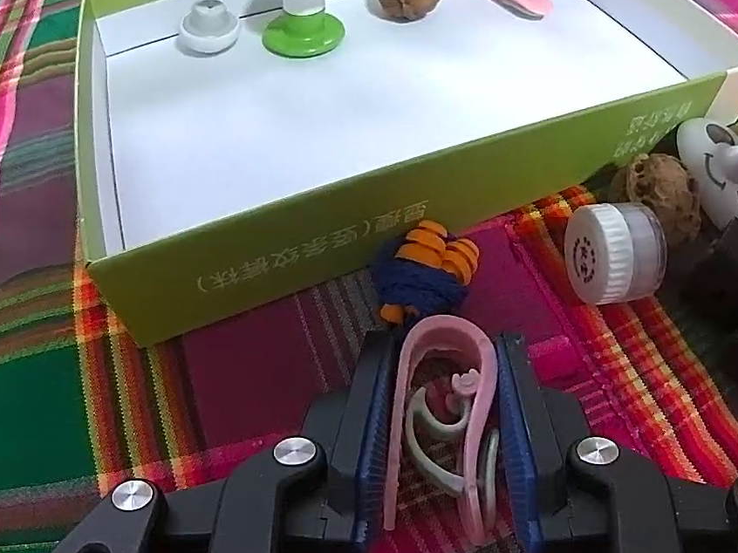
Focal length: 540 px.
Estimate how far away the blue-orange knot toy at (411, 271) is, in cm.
13.6
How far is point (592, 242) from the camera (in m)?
0.135
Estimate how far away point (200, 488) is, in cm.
7.1
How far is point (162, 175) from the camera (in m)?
0.153
